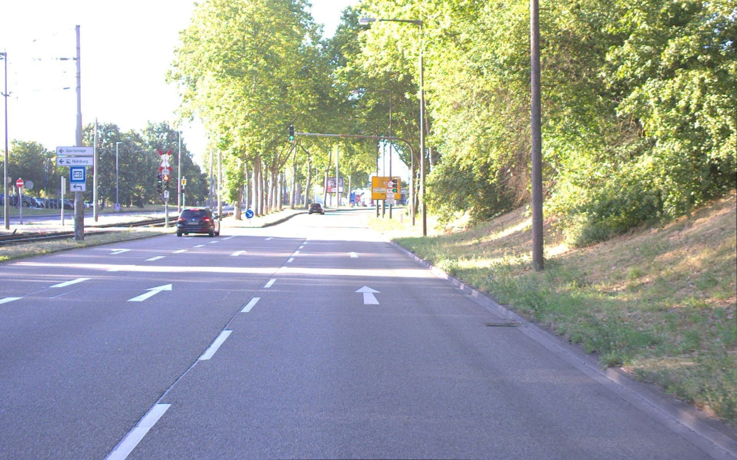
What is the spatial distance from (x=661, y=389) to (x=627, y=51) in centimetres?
1798

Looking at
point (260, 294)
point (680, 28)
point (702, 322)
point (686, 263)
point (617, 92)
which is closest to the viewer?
point (702, 322)

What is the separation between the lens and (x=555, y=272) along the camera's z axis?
995 inches

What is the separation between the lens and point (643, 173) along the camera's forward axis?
89.5ft

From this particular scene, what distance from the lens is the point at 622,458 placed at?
27.0 feet

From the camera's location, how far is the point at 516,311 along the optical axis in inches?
771

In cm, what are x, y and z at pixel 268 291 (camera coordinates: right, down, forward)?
(-179, 120, 2417)

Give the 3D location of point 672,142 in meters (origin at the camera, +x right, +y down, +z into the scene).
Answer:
(6.44, -1.73, 27.60)

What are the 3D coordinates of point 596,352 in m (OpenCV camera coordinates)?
(2.35, 1.29, 13.43)

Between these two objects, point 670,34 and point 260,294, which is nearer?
point 260,294

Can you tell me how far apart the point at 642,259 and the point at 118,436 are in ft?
51.2

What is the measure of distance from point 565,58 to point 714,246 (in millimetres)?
8916

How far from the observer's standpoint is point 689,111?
27.5 meters

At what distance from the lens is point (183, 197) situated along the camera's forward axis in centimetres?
7504

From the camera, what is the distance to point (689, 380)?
419 inches

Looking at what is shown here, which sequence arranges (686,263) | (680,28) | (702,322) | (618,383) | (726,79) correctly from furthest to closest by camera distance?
1. (680,28)
2. (726,79)
3. (686,263)
4. (702,322)
5. (618,383)

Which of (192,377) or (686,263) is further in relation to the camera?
(686,263)

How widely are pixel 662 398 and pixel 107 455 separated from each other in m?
4.54

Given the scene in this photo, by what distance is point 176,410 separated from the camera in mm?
10252

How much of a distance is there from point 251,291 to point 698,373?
1384 centimetres

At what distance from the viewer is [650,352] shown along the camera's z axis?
1286 cm

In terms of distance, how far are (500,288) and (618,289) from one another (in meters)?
2.37

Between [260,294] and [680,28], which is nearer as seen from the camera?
[260,294]
